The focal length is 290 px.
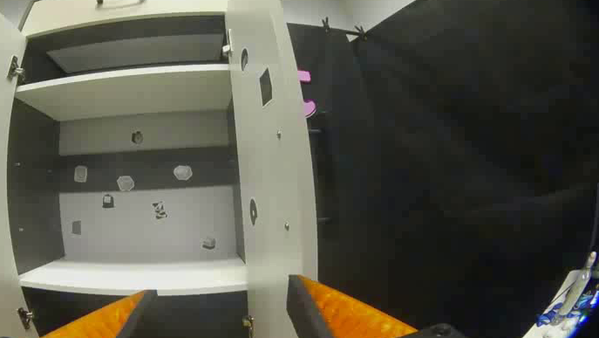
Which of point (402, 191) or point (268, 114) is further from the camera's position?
point (402, 191)

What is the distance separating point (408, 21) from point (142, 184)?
4.286 feet

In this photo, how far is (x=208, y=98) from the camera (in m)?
0.668

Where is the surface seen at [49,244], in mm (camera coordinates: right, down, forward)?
(-622, 233, 480)

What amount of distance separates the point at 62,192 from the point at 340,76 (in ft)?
3.820

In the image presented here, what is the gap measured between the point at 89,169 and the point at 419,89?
1.226 m

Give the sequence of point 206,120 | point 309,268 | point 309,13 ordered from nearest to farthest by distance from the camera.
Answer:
point 309,268 → point 206,120 → point 309,13

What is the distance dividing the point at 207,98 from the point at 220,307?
0.655 meters

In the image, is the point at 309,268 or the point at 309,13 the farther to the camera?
the point at 309,13

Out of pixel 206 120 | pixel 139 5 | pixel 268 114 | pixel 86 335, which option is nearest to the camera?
pixel 86 335

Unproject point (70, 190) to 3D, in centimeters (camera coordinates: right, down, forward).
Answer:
(-63.6, 7.4, 59.2)

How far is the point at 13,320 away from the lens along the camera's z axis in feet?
0.784

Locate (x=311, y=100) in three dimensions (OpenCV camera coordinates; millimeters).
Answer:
(58, -300, 1080)

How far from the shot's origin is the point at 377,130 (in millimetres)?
1175

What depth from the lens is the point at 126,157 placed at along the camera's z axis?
67.5 cm

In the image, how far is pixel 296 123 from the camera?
258 mm

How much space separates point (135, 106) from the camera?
62.3 cm

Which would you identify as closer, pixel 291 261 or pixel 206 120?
pixel 291 261

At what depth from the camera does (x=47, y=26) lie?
351 millimetres

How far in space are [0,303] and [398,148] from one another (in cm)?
135.1

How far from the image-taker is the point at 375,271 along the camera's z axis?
108.5 cm

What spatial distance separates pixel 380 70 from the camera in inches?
46.84

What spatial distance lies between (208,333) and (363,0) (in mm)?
1957
